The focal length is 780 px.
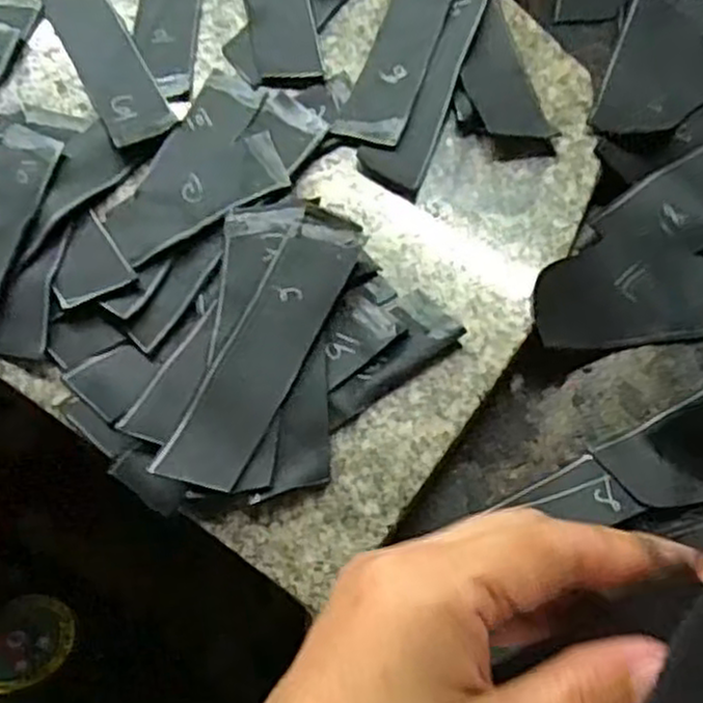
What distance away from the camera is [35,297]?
319 millimetres

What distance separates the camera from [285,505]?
0.286 meters

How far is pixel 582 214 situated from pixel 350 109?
0.110m

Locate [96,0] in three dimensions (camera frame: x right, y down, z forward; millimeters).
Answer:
(-118, -161, 387)

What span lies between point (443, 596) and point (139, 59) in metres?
0.299

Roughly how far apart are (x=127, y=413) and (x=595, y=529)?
0.600ft

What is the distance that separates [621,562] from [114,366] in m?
0.207

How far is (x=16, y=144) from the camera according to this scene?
1.138 ft

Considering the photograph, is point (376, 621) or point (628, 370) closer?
point (376, 621)

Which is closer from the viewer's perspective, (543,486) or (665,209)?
(543,486)

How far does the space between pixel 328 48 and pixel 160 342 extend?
0.159 m

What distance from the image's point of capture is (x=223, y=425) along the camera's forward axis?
0.288 m

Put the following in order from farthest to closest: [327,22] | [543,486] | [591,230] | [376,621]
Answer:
[327,22] → [591,230] → [543,486] → [376,621]

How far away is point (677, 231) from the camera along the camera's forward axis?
0.332 meters

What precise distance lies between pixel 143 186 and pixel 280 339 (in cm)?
9.6

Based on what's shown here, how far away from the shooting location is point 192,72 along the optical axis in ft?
1.207

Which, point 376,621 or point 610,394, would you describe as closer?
point 376,621

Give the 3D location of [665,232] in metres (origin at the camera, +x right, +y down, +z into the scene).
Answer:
(0.132, -0.050, 0.332)

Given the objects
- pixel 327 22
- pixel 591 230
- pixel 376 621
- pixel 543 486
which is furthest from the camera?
pixel 327 22

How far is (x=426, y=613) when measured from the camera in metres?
0.162

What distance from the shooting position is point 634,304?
12.77 inches

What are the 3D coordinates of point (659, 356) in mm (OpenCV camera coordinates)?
(128, 3, 320)

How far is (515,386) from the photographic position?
0.318 metres
